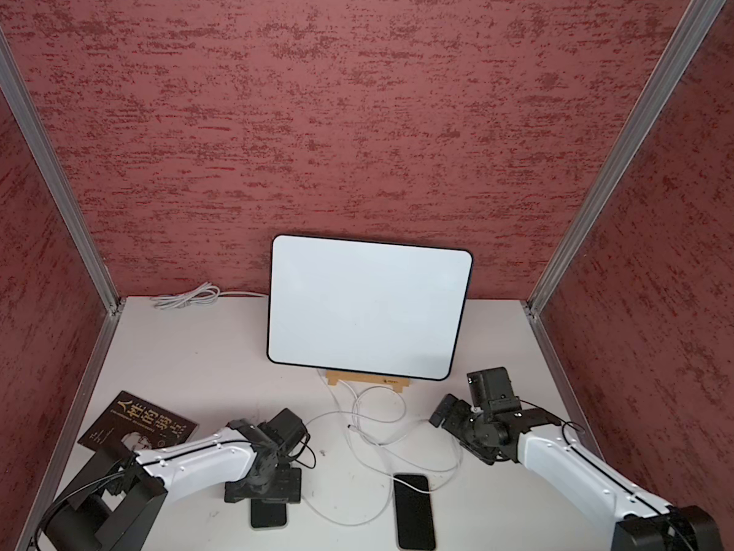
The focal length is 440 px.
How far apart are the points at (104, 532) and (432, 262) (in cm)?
74.7
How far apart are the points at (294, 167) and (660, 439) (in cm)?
90.1
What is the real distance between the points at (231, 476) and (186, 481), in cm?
9.8
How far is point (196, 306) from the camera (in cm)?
121.3
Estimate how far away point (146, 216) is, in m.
1.06
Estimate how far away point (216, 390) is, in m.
1.04
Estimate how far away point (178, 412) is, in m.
1.00
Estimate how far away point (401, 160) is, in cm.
95.1
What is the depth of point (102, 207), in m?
1.05
